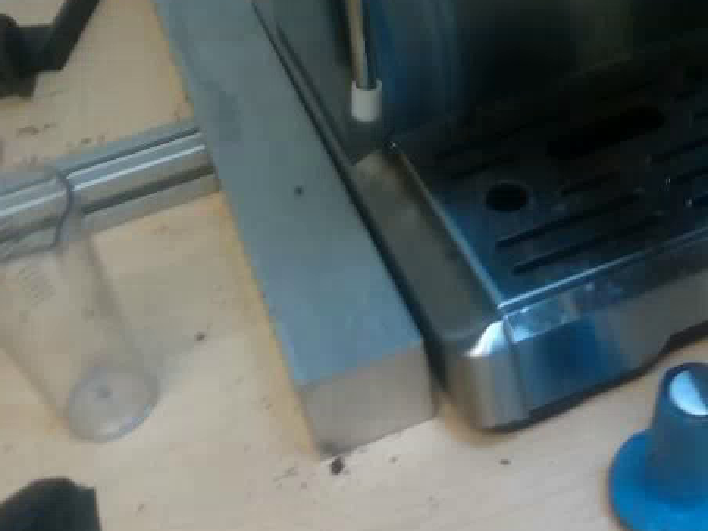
In this image, which is closer: the blue tamper at (x=682, y=464) or the point at (x=318, y=495)? Answer in a sentence.
=> Comparing how far the blue tamper at (x=682, y=464) and the point at (x=318, y=495) are from the camera, the nearer is the blue tamper at (x=682, y=464).
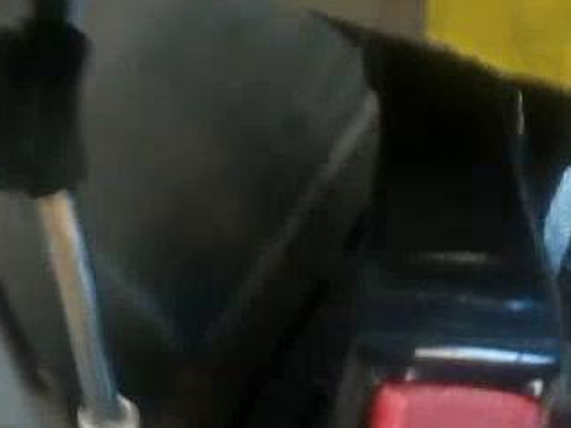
In this image, which is closer: the black knob at (x=26, y=102) or the steam wand at (x=73, y=312)? Answer in a sentence.
=> Comparing how far the black knob at (x=26, y=102) and the steam wand at (x=73, y=312) are from the camera, the nearer is the black knob.
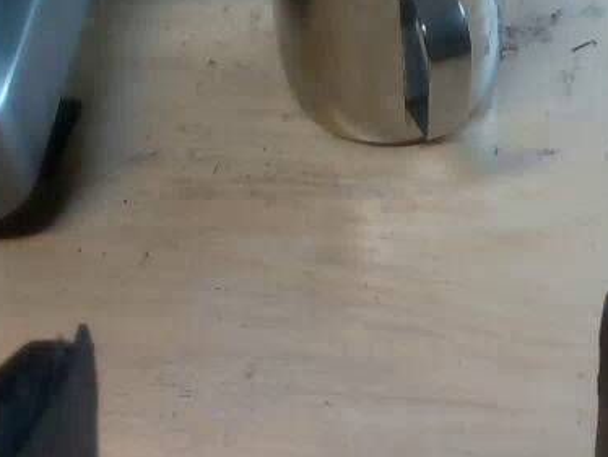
In this image, which is closer: the point at (x=485, y=130) or the point at (x=264, y=443)? Answer in a sentence.
=> Comparing how far the point at (x=485, y=130) and the point at (x=264, y=443) are from the camera, the nearer is the point at (x=264, y=443).
